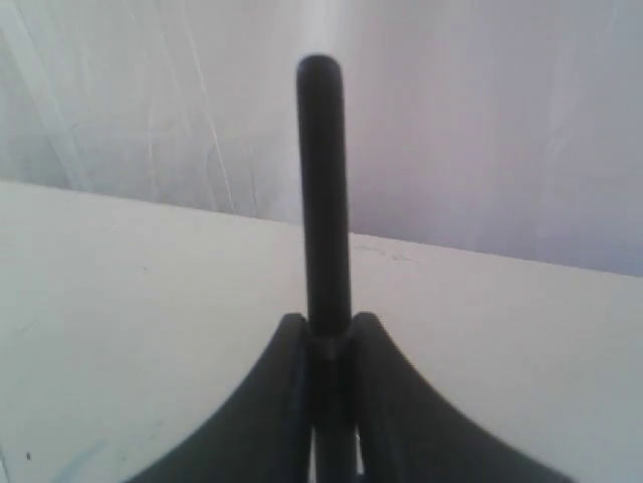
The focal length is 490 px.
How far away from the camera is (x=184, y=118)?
0.764 metres

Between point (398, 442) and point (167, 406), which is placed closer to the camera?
point (398, 442)

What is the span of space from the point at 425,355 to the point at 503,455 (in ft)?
1.306

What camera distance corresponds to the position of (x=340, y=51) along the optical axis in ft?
1.948

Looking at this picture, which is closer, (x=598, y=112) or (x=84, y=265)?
(x=598, y=112)

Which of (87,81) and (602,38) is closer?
(602,38)

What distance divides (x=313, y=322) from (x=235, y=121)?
65.2 cm

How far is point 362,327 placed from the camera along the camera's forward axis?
0.352ft

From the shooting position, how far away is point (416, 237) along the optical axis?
680 mm

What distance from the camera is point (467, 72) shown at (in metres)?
0.541

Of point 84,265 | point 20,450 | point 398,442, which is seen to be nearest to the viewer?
point 398,442

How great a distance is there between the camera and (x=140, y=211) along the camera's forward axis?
723 millimetres

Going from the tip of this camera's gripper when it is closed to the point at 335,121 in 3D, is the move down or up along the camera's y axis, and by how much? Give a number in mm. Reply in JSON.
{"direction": "up", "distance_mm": 53}

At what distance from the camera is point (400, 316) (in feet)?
1.609

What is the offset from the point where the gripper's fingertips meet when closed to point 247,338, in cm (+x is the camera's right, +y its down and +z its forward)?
(-7.2, 8.0, 36.1)

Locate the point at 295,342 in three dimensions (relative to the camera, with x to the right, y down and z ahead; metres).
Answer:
(-0.005, 0.025, 0.102)

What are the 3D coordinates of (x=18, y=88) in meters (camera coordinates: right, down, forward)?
(-0.544, -0.239, 0.901)

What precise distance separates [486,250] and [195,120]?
46.2 centimetres

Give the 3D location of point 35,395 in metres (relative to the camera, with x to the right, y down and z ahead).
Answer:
(-0.250, 0.154, 0.439)

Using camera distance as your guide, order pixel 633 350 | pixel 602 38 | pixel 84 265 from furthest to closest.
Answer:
pixel 84 265
pixel 602 38
pixel 633 350

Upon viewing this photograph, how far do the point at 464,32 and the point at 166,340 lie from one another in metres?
0.436

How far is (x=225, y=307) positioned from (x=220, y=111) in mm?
325

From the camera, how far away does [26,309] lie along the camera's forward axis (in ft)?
1.796

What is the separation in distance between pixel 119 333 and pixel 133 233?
201mm

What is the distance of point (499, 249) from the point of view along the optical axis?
0.633 m

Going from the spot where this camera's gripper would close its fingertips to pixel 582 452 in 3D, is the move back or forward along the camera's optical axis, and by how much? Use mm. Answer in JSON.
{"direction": "forward", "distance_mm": 236}

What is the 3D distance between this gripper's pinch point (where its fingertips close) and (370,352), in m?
0.027
